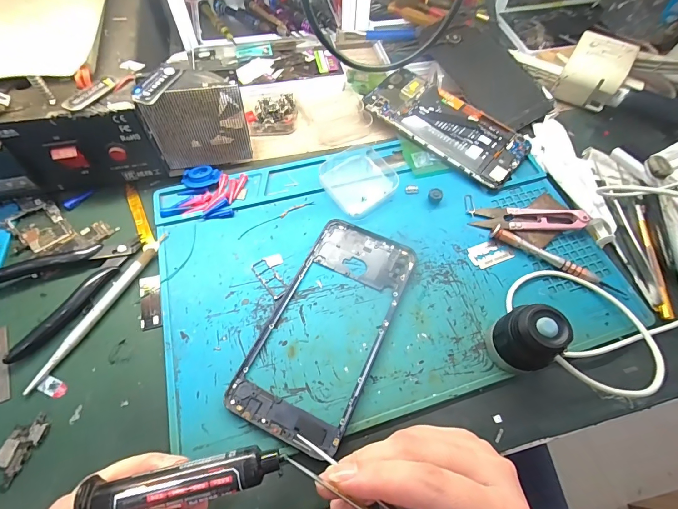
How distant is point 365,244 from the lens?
1.008 feet

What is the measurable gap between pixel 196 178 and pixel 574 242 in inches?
14.04

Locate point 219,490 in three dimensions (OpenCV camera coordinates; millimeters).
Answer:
(-57, 113, 165)

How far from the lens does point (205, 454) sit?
22.8 centimetres

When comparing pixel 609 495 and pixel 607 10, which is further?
pixel 609 495

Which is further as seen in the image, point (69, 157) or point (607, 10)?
point (607, 10)

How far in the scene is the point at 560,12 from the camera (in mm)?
501

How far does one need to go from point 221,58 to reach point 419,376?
433mm

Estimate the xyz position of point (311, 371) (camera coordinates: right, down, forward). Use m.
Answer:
(-0.020, 0.087, 0.256)

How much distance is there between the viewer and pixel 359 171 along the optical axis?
34.4 cm

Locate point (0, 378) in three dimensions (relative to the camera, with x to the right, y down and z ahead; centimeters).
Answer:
(-24.2, 8.8, 24.6)

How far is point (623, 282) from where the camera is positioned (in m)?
0.29

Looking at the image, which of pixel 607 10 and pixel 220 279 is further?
pixel 607 10

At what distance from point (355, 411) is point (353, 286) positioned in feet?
0.32

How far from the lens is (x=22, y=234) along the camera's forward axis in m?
0.30

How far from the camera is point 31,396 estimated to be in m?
0.24

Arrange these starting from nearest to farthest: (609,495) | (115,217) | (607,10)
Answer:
(115,217) < (607,10) < (609,495)

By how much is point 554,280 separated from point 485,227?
72 mm

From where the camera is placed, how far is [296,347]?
26.3cm

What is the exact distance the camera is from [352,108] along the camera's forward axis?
1.282ft

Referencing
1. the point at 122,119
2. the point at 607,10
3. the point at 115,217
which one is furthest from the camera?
the point at 607,10

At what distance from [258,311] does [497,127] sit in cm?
30.5

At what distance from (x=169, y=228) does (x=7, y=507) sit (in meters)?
0.21
